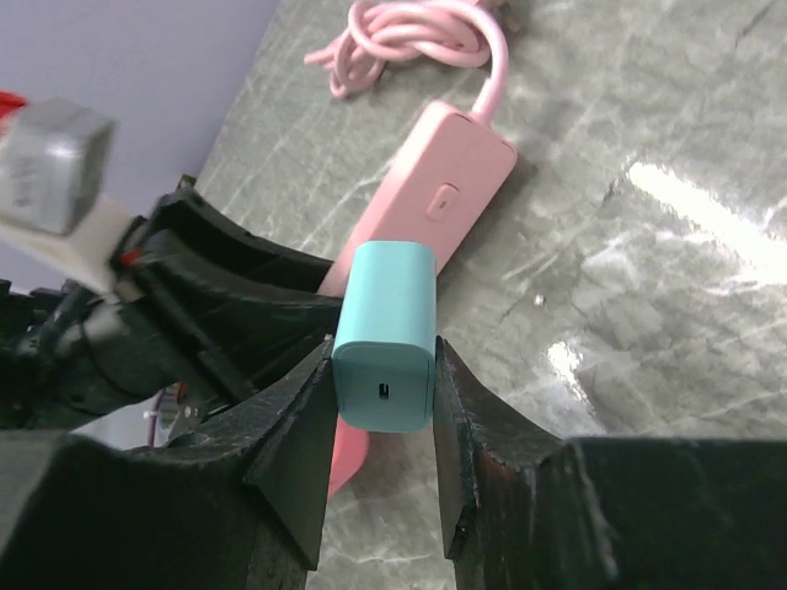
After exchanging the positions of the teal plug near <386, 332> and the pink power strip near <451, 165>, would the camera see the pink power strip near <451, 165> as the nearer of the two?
yes
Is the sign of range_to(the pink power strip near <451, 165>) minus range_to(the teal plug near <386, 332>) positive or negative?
positive
